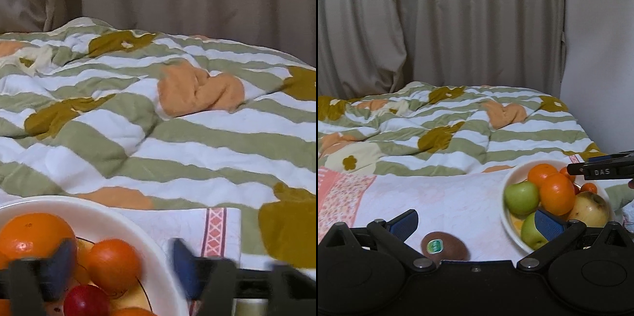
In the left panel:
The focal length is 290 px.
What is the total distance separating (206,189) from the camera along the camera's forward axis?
45.5 cm

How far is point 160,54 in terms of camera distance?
88.4 cm

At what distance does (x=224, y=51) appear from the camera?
0.944 metres

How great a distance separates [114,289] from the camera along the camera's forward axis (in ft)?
0.568

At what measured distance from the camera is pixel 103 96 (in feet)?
2.374

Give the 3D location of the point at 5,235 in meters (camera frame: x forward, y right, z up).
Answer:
(0.174, -0.101, -0.051)

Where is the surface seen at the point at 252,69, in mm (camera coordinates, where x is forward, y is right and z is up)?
(788, 274, 251)

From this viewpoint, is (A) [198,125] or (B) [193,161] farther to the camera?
(A) [198,125]

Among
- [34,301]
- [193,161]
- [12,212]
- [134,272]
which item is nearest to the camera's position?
[34,301]

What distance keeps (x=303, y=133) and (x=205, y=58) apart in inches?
16.39

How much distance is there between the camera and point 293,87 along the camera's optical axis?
74.2 centimetres

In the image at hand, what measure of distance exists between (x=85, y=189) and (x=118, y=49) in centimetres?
63.4

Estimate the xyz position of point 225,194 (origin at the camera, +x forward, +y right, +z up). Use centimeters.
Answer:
(43.4, 10.1, -5.3)

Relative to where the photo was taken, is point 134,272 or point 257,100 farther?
point 257,100

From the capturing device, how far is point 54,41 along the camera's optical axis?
100.0cm

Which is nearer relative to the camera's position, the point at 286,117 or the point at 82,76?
the point at 286,117

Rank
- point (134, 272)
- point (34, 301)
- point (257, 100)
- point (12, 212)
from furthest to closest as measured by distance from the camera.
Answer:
point (257, 100) → point (12, 212) → point (134, 272) → point (34, 301)

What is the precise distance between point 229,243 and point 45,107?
60.3 centimetres

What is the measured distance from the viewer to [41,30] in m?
1.223

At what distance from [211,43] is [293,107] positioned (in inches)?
17.27

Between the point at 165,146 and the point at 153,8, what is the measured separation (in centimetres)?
79.9

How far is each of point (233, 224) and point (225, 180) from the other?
23.0 centimetres

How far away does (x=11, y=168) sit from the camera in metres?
0.502
